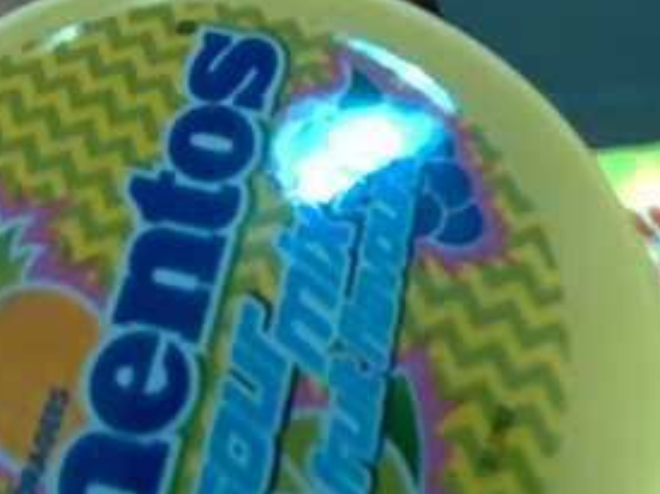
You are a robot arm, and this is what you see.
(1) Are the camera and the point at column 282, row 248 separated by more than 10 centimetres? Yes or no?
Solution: No.
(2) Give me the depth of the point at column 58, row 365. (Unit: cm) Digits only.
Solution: 6.5
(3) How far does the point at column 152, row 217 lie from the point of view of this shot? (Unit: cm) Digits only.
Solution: 7.2
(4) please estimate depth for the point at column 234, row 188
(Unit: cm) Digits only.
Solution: 7.5
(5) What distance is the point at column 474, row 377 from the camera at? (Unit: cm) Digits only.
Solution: 7.0
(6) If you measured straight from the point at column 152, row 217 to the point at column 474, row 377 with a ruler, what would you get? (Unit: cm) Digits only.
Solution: 3.2
